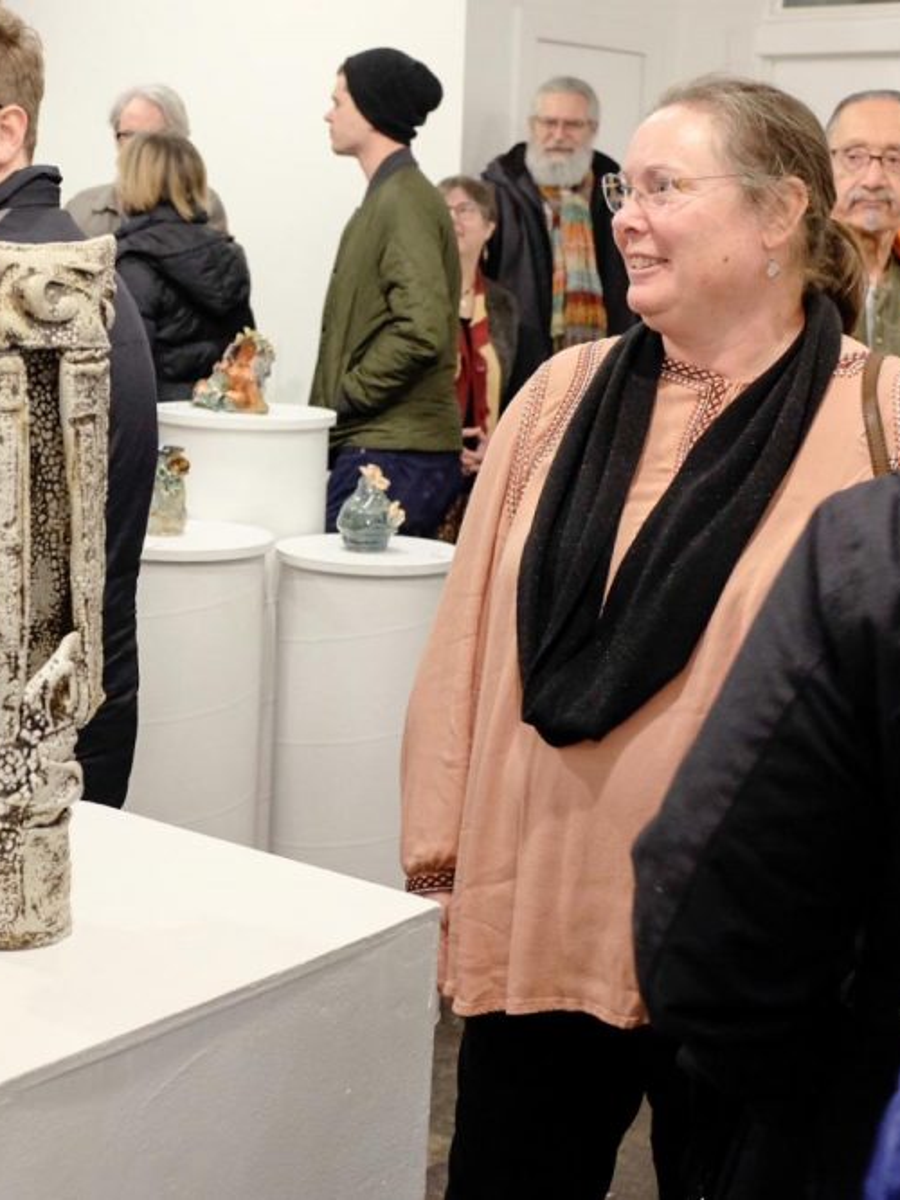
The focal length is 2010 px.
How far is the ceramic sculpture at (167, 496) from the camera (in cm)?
427.0
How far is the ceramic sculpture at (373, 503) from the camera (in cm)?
441.4
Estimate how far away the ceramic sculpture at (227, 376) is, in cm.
478.1
